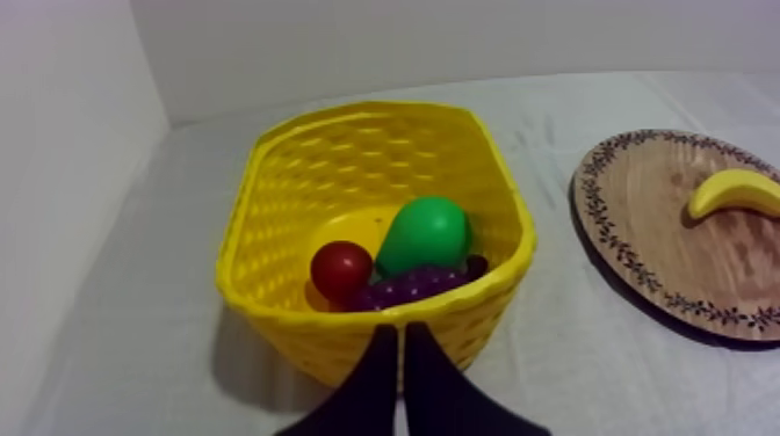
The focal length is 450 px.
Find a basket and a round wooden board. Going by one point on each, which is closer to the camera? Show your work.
Basket: at (361, 157), depth ≈ 39.5 cm
Round wooden board: at (700, 267), depth ≈ 30.9 cm
Depths: 30.9 < 39.5
Answer: round wooden board
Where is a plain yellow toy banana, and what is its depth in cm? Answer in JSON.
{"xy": [737, 188], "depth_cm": 33.4}
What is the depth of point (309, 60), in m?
0.60
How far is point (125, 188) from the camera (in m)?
0.51
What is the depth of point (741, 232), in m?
0.32
